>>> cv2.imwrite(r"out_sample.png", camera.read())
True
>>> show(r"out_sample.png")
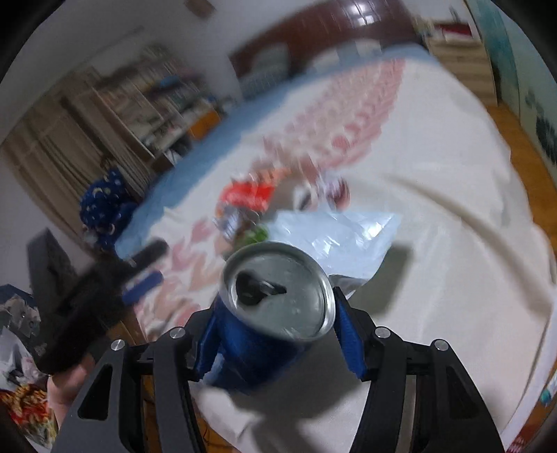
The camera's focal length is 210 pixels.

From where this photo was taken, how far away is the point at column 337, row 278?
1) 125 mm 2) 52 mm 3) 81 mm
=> 1
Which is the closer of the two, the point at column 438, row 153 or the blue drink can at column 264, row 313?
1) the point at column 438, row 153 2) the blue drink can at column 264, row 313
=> 2
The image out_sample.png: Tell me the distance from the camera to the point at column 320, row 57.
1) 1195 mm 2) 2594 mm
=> 1
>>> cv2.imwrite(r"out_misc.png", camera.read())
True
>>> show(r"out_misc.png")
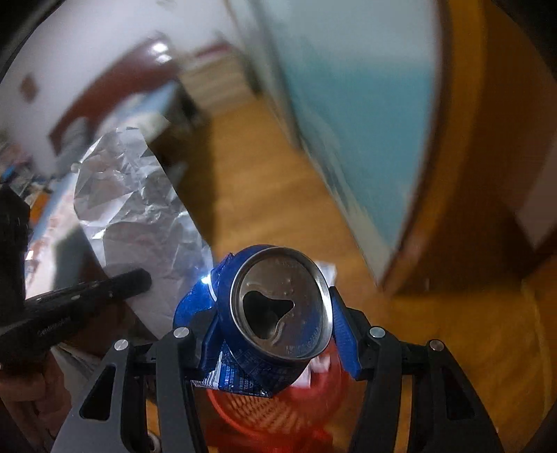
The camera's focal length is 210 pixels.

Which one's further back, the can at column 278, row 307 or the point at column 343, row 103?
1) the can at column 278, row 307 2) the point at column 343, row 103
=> 2
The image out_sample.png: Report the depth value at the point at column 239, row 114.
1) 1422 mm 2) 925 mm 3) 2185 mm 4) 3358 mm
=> 1
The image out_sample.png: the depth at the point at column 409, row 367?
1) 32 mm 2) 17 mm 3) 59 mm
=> 3
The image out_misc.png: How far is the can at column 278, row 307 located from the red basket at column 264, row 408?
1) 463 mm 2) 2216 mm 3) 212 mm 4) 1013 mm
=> 1
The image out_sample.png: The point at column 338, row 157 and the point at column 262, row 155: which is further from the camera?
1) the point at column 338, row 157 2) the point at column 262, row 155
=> 2
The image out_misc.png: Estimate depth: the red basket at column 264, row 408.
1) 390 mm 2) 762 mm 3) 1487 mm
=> 1
